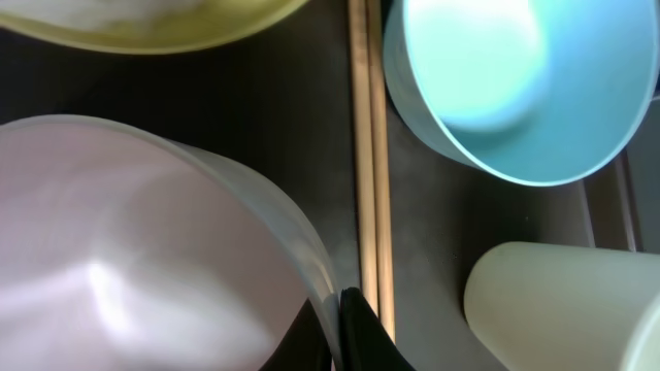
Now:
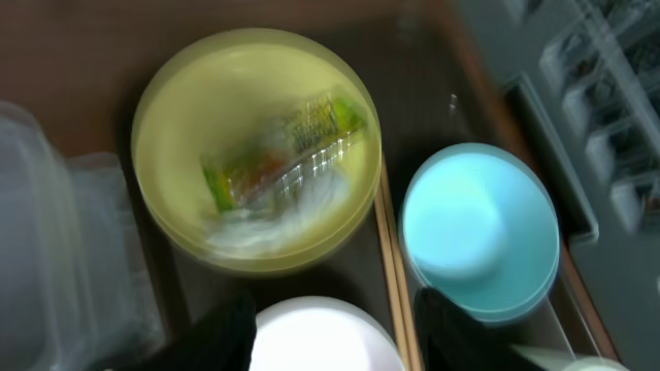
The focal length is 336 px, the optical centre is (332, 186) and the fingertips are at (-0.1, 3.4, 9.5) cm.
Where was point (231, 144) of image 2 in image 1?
out of view
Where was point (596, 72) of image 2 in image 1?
out of view
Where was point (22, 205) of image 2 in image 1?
out of view
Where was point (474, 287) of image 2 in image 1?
[492, 144]
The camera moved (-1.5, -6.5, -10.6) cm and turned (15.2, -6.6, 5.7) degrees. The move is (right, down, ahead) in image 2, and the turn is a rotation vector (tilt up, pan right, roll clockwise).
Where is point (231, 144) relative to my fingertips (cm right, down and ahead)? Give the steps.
Same point in image 1: out of view, so can't triangulate
Depth ≈ 26.2 cm
Right of the camera = (x − centre x) × depth ÷ focal length = (231 − 332) × 26.2 ÷ 336 = -7.9 cm
Down from the camera = (y − centre y) × depth ÷ focal length = (144 − 186) × 26.2 ÷ 336 = -3.3 cm
Offset = (right, down, depth) − fingertips = (-7.9, -3.3, 26.2) − (-0.1, 3.4, 9.5) = (-7.8, -6.7, 16.7) cm
Between the fingers? no
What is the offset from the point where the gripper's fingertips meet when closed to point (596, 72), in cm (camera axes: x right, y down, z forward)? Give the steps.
Same point in image 1: out of view, so can't triangulate
Depth ≈ 23.8 cm
Right of the camera ≈ 18.9 cm
Down from the camera ≈ -8.2 cm
Offset = (right, down, depth) − fingertips = (18.9, -8.2, 23.8) − (-0.1, 3.4, 9.5) = (19.0, -11.6, 14.3) cm
Between the fingers? no
